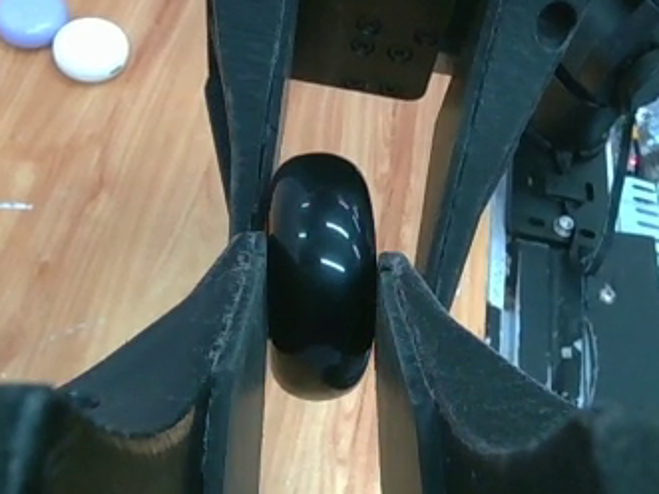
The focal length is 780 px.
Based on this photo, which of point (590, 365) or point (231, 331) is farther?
point (590, 365)

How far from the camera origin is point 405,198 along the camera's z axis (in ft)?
1.682

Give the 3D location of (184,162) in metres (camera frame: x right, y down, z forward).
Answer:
(-0.093, -0.055, 0.496)

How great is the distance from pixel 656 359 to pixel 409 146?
0.206 m

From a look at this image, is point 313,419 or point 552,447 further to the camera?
point 313,419

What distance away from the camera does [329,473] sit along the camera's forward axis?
0.415m

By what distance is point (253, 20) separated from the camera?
154 millimetres

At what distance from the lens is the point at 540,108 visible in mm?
515

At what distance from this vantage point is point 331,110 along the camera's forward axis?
0.539 metres

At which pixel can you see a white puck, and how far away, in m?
[90, 48], 0.504 m

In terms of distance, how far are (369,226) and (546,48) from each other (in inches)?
2.05

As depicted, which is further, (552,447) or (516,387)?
(516,387)

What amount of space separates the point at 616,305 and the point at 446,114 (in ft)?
1.172

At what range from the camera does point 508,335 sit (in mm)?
477

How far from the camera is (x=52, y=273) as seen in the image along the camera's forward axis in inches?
17.48

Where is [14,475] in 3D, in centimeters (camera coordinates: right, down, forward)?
(-1.3, 0.9, 3.3)

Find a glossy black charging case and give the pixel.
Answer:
(323,297)

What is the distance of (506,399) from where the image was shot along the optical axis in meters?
0.079

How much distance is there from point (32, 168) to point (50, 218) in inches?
1.50
